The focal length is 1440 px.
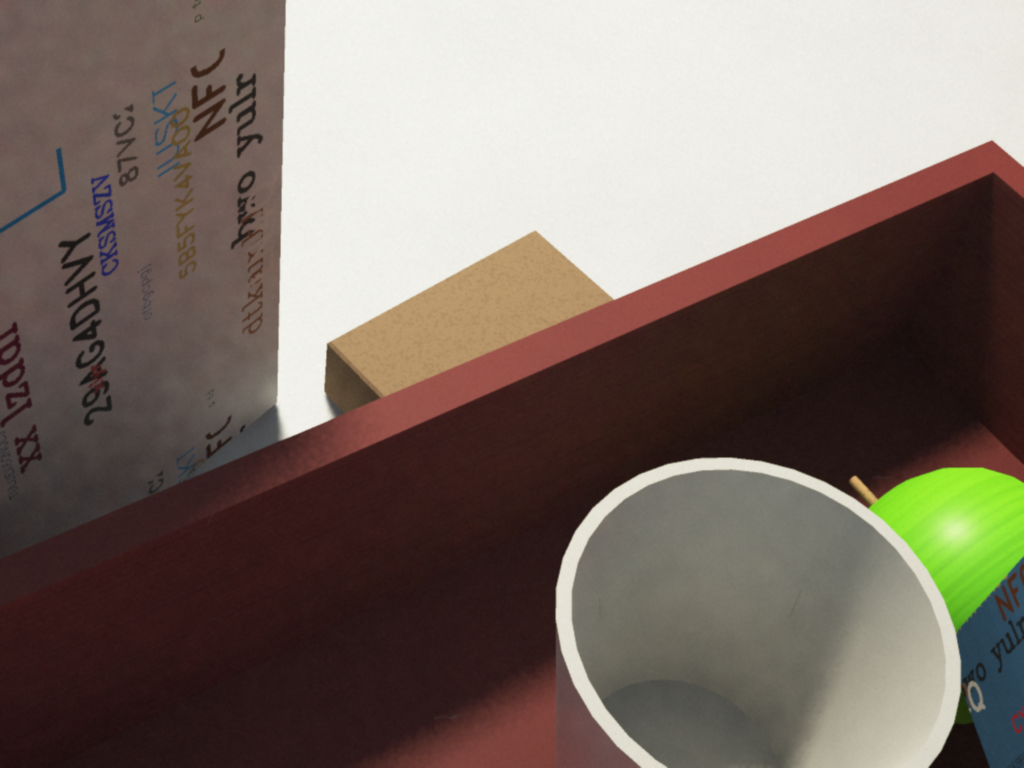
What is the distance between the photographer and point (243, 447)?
0.390 metres

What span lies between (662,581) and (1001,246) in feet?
0.485

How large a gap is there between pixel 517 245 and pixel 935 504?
0.148 meters

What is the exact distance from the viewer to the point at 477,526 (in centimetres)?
36.1

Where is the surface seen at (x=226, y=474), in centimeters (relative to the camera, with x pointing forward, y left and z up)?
(29.3, 5.8, -1.8)

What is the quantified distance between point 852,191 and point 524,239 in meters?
0.135

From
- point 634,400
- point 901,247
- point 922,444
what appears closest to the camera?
point 634,400

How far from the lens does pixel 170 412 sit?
0.353 meters

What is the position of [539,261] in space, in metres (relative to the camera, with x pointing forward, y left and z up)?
(0.418, -0.008, 0.036)

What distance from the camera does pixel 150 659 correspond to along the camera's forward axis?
1.029 feet

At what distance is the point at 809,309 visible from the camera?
384mm

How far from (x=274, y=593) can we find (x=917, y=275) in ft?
0.677

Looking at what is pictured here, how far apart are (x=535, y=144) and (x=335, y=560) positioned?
203 millimetres

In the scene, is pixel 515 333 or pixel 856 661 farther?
pixel 515 333

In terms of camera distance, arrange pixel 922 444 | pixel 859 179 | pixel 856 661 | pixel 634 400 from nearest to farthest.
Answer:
pixel 856 661
pixel 634 400
pixel 922 444
pixel 859 179

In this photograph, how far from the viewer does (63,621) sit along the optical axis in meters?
0.283

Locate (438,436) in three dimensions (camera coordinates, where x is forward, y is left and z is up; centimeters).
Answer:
(31.7, 1.6, -1.2)

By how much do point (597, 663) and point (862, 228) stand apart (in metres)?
0.131

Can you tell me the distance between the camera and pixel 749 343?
378mm

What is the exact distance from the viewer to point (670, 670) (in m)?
0.352

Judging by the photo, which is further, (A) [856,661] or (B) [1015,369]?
(B) [1015,369]

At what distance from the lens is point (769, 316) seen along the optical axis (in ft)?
1.223

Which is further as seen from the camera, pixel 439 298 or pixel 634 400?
pixel 439 298
